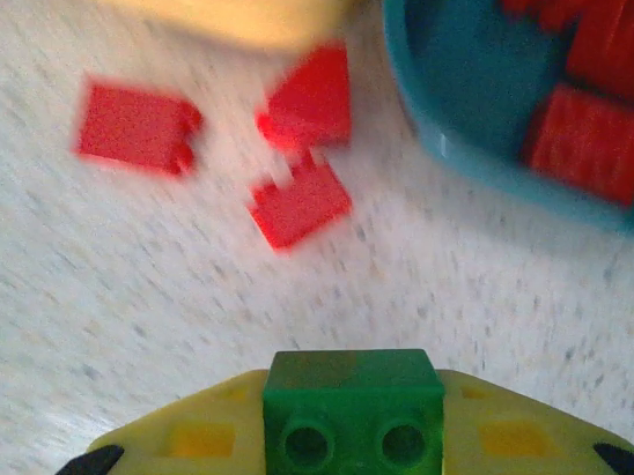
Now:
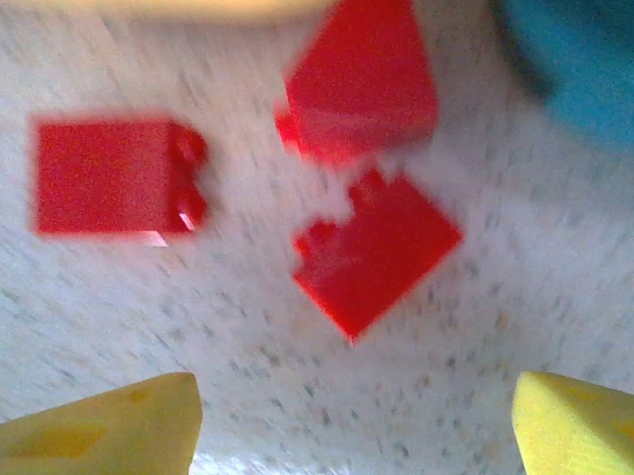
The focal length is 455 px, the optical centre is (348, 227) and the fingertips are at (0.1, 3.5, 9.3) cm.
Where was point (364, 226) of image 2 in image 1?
[297, 191]
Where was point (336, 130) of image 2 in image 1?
[290, 129]
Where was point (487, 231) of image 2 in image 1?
[374, 211]
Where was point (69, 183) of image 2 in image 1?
[105, 125]
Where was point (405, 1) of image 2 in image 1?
[343, 65]
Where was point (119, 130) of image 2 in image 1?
[147, 98]
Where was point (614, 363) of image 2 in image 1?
[436, 306]
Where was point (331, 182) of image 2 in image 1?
[282, 162]
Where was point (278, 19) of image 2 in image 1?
[268, 52]
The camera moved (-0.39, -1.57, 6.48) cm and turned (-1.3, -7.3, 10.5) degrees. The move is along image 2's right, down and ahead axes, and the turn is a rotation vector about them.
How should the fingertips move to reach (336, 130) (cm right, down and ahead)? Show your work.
Same point in image 1: (290, 129)
Lens distortion: small
Corrected for the turn = (290, 129) rotated by (1.3, 7.3, -10.5) degrees = (330, 126)
Disparity in x = 330 - 336 = -6 px, too small to triangulate
Depth ~ 9.1 cm
Right of the camera = (x - centre x) * depth / focal length = (336 - 348) * 9.1 / 455 = -0.2 cm
Down from the camera = (y - centre y) * depth / focal length = (130 - 227) * 9.1 / 455 = -1.9 cm
From the fingertips = (right, down, depth) - fingertips = (-0.2, -1.9, 9.1) - (0.1, 3.5, 9.3) = (-0.3, -5.4, -0.2) cm
Would closing now pinch that exact spot? no
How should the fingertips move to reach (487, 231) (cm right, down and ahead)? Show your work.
Same point in image 1: (374, 211)
Lens distortion: small
Corrected for the turn = (374, 211) rotated by (1.3, 7.3, -10.5) degrees = (428, 190)
Disparity in x = 428 - 487 = -59 px
Pixels from centre = 428 - 348 = 80 px
Depth = (focal length * move right - pixels from centre * move ahead) / disparity = (455 * (-0.39) - 80 * 6.48) / (-59) = (-177.45 - 518.4) / (-59) = -695.85 / (-59) = 11.8 cm
Right of the camera = (x - centre x) * depth / focal length = (487 - 348) * 11.8 / 455 = 3.6 cm
Down from the camera = (y - centre y) * depth / focal length = (231 - 227) * 11.8 / 455 = 0.1 cm
From the fingertips = (right, down, depth) - fingertips = (3.6, 0.1, 11.8) - (0.1, 3.5, 9.3) = (3.5, -3.4, 2.5) cm
Would closing now pinch that exact spot? no
